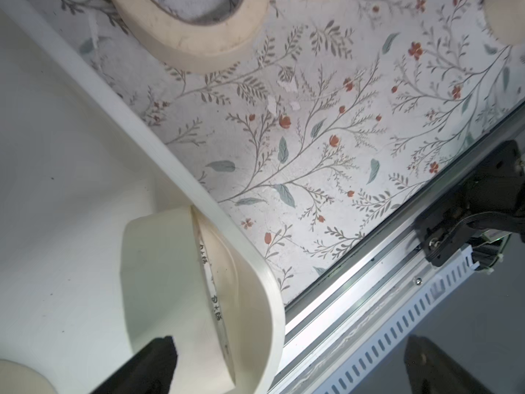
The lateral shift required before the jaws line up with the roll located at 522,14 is 284mm to the right.
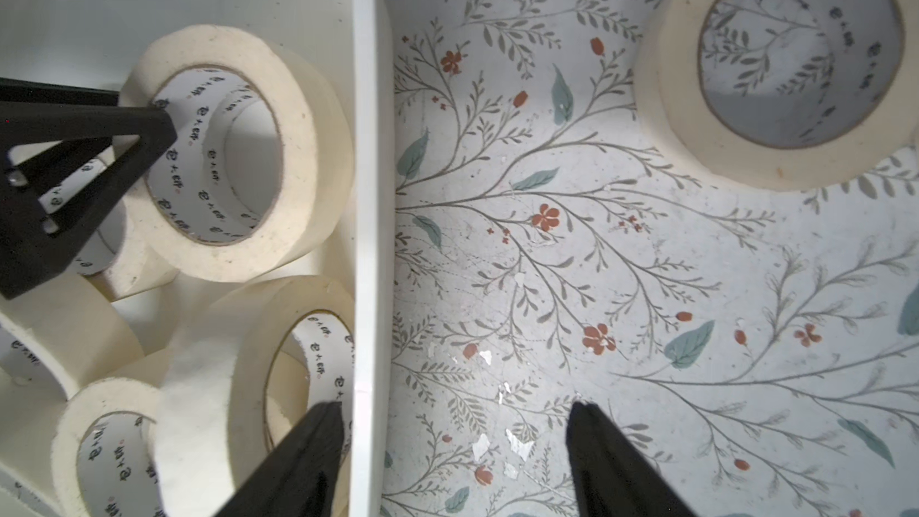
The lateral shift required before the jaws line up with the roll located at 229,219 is 147mm to the left.
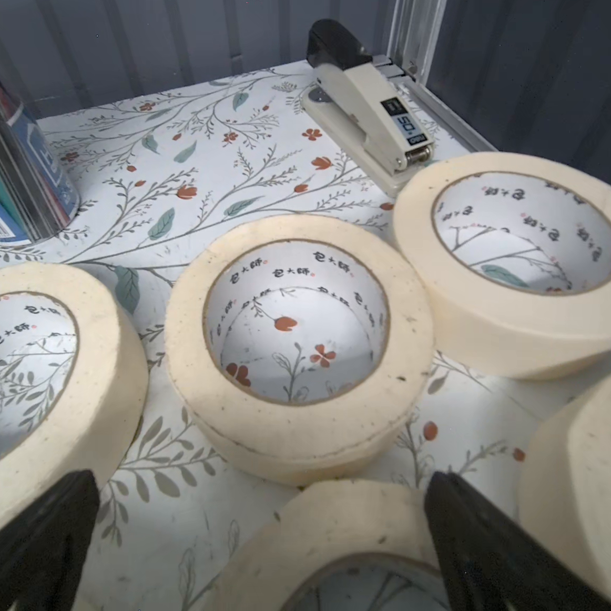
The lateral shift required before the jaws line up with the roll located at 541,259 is 161mm to the right.
